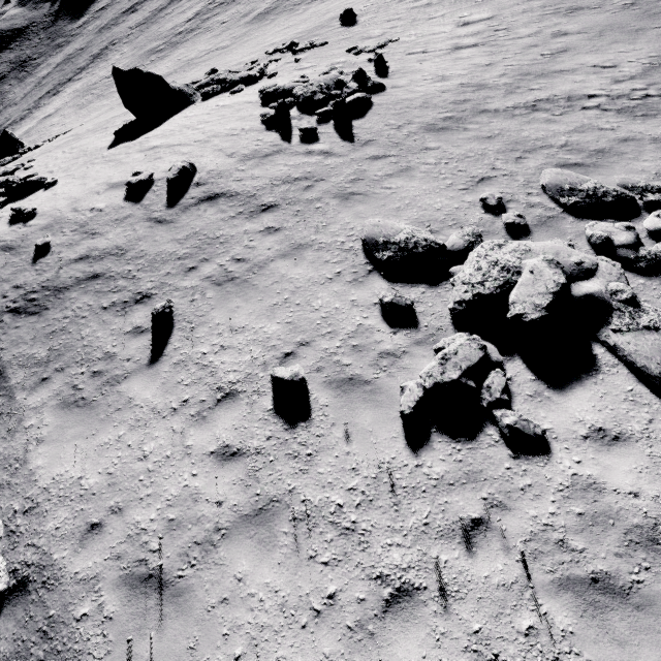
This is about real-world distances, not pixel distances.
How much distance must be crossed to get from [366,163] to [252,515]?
9.77m

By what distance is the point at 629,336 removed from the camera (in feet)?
18.6

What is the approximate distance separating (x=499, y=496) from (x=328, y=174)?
9348 millimetres

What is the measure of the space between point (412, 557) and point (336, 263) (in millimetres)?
5834

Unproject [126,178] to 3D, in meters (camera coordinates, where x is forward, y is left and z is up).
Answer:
(12.30, 7.59, 5.67)

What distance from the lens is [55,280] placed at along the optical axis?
9.51 meters

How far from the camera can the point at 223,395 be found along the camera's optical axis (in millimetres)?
6340

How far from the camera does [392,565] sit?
4461mm

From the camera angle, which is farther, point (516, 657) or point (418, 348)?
point (418, 348)

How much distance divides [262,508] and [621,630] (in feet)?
15.2

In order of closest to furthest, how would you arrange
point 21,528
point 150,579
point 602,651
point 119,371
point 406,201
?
1. point 602,651
2. point 150,579
3. point 21,528
4. point 119,371
5. point 406,201

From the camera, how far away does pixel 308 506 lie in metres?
5.03

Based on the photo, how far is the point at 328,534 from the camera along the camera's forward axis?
479cm

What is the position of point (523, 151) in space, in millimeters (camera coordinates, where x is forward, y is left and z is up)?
(9406, -5482, 5100)

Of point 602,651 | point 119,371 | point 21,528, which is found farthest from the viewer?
point 119,371

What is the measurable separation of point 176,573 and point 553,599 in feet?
16.5

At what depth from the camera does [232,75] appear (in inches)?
717

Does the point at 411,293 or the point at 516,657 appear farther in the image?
the point at 411,293

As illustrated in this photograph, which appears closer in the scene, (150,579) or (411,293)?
(150,579)

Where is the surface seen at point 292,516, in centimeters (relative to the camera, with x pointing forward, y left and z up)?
(499, 57, -281)

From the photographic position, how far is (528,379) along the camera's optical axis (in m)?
5.62

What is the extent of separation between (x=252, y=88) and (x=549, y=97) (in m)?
13.5

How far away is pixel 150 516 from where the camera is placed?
533 cm
